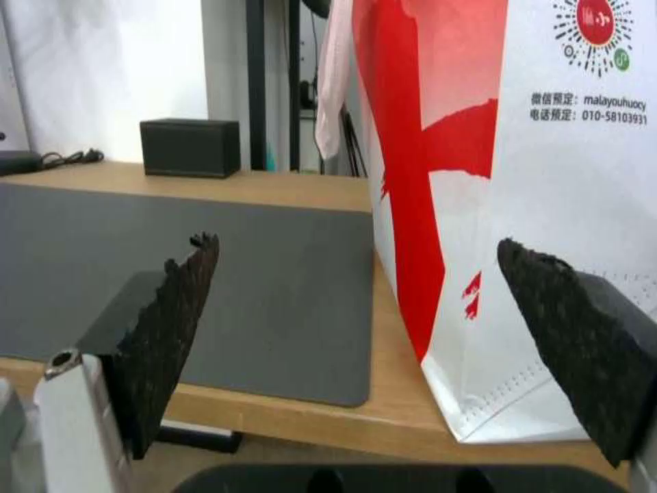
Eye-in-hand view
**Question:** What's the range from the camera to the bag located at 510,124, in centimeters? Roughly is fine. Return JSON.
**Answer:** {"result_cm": 19}

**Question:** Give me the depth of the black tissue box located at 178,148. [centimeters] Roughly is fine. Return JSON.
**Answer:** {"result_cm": 79}

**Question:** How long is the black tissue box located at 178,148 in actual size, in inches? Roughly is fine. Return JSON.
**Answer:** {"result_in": 9}

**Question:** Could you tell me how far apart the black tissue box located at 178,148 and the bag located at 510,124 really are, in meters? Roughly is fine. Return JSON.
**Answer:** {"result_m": 0.77}

